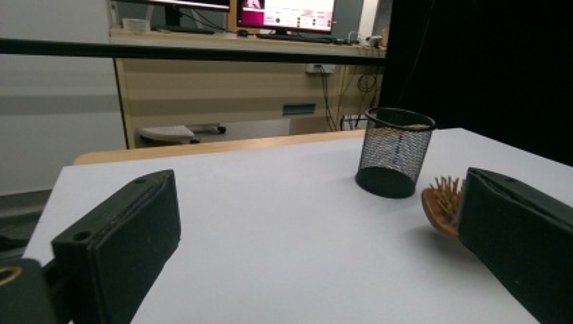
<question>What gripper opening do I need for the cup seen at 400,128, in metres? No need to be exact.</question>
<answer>0.08 metres</answer>
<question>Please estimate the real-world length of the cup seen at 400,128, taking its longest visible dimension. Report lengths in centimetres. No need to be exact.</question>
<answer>12 centimetres</answer>
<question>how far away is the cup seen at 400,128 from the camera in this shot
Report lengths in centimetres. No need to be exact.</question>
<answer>34 centimetres</answer>
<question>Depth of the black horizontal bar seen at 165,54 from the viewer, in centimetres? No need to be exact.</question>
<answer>102 centimetres</answer>
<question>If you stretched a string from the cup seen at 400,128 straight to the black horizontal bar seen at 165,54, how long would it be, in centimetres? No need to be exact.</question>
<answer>94 centimetres</answer>
